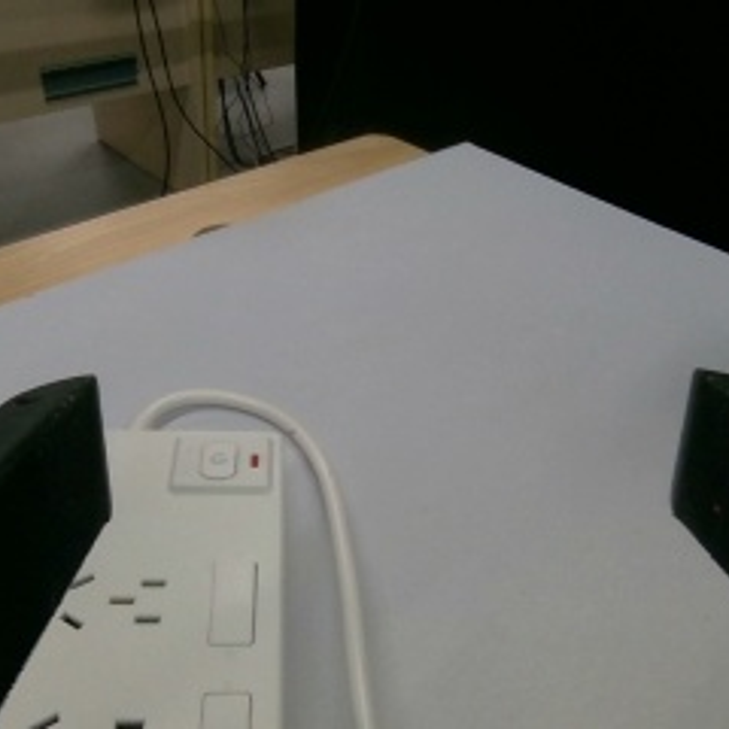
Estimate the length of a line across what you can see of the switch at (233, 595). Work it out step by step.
True size ≈ 2.8 cm
Edge pixels: (231, 646), (235, 561)
Size in the image = √((235 - 231)² + (646 - 561)²) = 85 px
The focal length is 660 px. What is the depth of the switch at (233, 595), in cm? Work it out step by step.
Distance = focal length × true size / size in the image = 660 × 2.8 / 85 = 21.7 cm
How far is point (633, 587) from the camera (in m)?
0.253
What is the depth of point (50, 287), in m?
0.378
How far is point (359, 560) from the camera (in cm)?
25.5
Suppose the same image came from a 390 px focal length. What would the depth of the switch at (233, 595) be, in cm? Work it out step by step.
Distance = focal length × true size / size in the image = 390 × 2.8 / 85 = 12.8 cm
